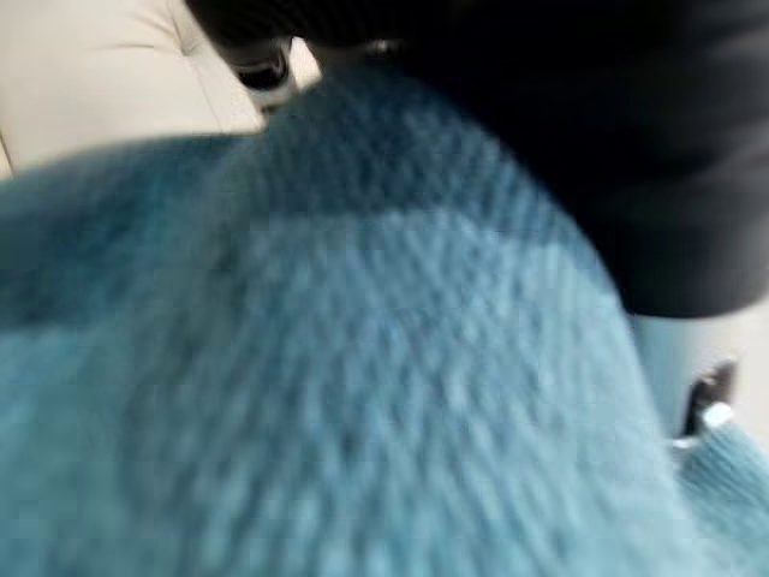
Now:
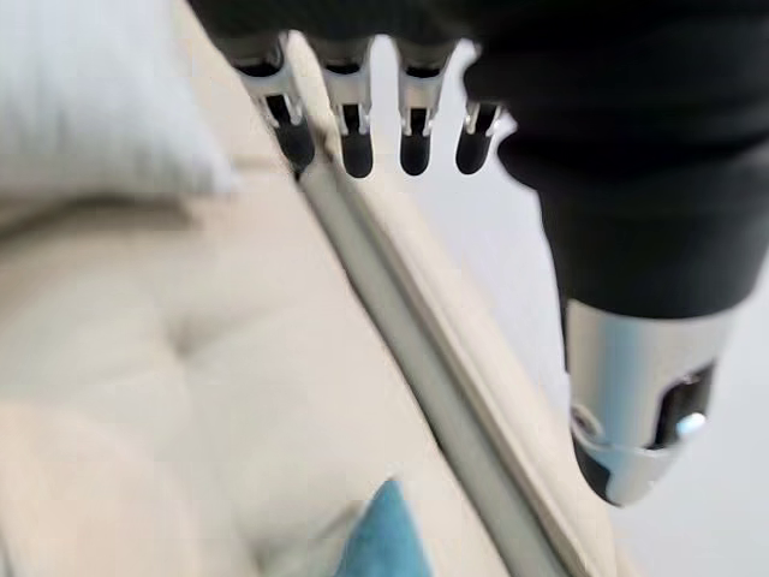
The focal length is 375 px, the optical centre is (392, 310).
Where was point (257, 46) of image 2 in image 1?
on the gripper
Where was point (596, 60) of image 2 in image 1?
on the gripper
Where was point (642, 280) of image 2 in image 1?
on the gripper
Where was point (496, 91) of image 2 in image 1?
on the gripper
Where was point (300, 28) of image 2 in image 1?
on the gripper
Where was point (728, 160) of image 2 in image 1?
on the gripper
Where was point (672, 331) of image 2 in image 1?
on the gripper
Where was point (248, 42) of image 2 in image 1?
on the gripper
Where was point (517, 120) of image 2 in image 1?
on the gripper
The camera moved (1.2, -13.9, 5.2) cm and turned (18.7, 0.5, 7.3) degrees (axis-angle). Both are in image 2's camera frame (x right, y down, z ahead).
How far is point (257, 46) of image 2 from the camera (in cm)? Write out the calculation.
Match in image 1: it moves with the camera, so can't triangulate
Estimated depth ≈ 8.5 cm
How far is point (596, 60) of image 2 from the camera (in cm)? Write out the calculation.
Match in image 1: it moves with the camera, so can't triangulate
Estimated depth ≈ 4.4 cm
